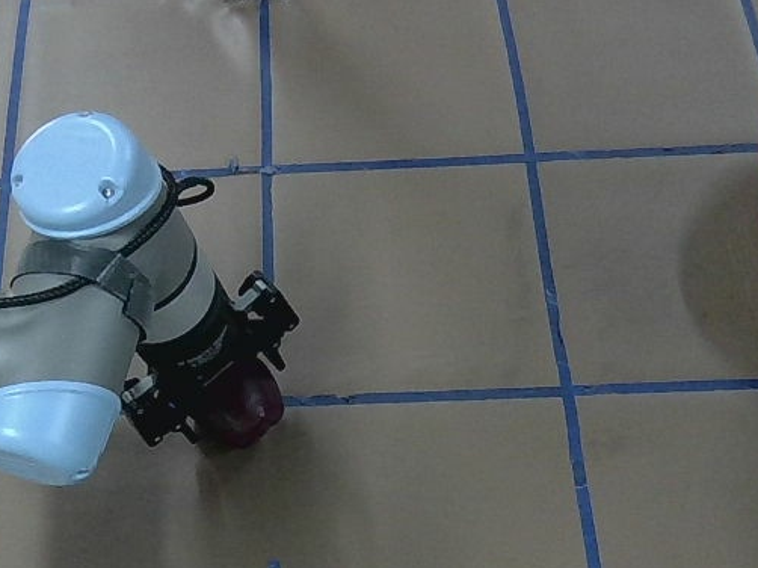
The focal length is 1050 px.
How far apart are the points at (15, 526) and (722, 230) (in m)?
0.661
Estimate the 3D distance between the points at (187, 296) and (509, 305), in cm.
36.6
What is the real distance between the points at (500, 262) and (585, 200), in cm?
10.1
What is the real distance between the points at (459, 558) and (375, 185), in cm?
35.7
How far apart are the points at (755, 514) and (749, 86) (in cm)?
42.7
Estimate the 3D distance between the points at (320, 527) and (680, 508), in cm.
28.2
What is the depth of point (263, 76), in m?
1.029
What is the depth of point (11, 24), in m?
1.079
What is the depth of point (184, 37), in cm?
105.2
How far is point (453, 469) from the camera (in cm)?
85.1
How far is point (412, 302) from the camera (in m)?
0.915
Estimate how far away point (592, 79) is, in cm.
100.1
